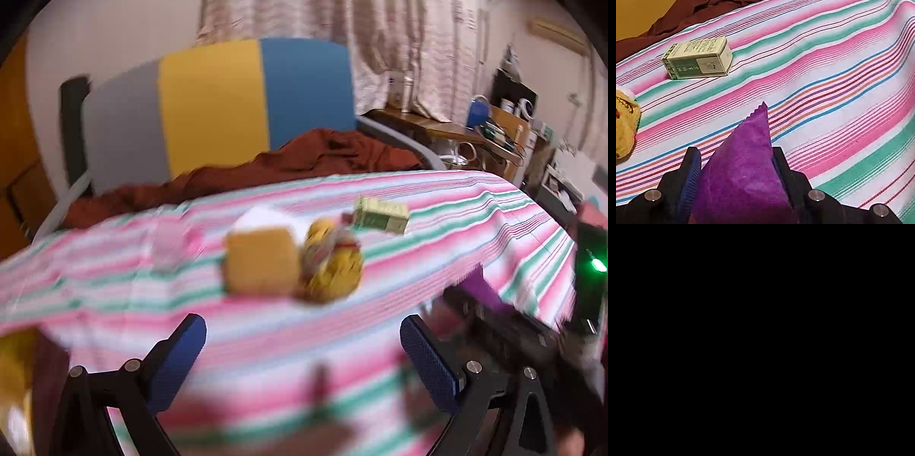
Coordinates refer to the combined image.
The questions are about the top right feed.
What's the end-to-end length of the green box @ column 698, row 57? That's around 7.7 cm.
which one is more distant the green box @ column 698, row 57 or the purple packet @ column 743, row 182 It's the green box.
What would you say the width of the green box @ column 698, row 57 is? Maybe 4.2 cm.
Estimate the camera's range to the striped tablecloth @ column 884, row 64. 16.9 cm or so.
